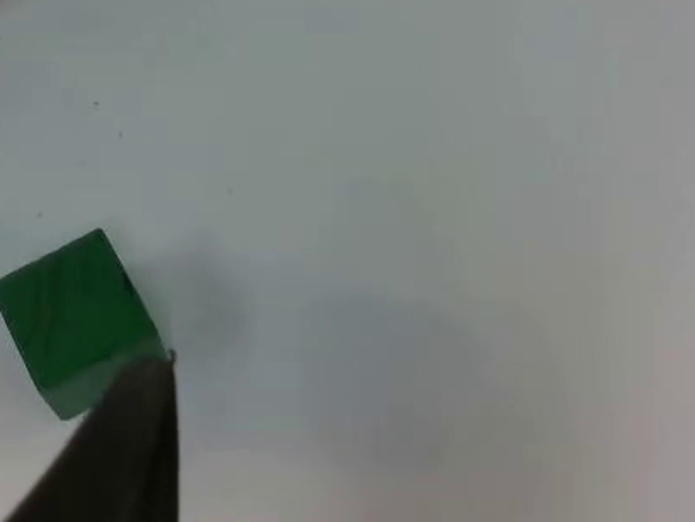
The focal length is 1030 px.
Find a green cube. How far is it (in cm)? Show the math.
Pixel: (77, 319)
Opposite edges: (20, 355), (139, 296)
Apparent size = √((139 - 20)² + (355 - 296)²) = 133 px
True size ≈ 4.8 cm
Distance = focal length × true size / apparent size = 1030 × 4.8 / 133 = 37.2 cm
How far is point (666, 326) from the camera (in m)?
0.424
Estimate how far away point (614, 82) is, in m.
0.479
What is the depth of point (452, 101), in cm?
47.8
